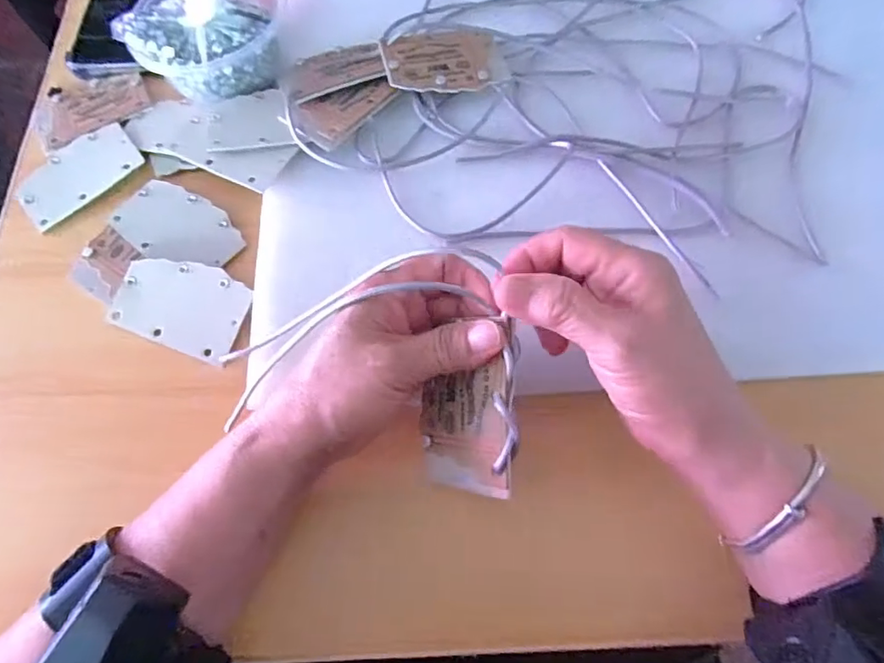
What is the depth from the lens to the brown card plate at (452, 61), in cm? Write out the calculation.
Edges: (383, 64), (502, 58)
True span across the view ≈ 8.4 cm
Apparent span = sqrt((502 - 383)^2 + (64 - 58)^2) = 119 px
Focal length ≈ 530 px
Distance = focal length * true span / apparent span = 530 * 8.4 / 119 = 37.4 cm
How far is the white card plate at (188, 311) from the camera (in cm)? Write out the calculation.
Edges: (123, 279), (241, 326)
True span across the view ≈ 7.9 cm
Apparent span = sqrt((241 - 123)^2 + (326 - 279)^2) = 127 px
Distance = focal length * true span / apparent span = 530 * 7.9 / 127 = 33.0 cm
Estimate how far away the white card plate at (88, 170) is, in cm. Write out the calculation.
Edges: (23, 210), (128, 137)
True span across the view ≈ 9.1 cm
Apparent span = sqrt((128 - 23)^2 + (210 - 137)^2) = 128 px
Distance = focal length * true span / apparent span = 530 * 9.1 / 128 = 37.7 cm
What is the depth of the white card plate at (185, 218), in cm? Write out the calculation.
Edges: (124, 202), (234, 257)
True span across the view ≈ 8.2 cm
Apparent span = sqrt((234 - 124)^2 + (257 - 202)^2) = 123 px
Distance = focal length * true span / apparent span = 530 * 8.2 / 123 = 35.3 cm
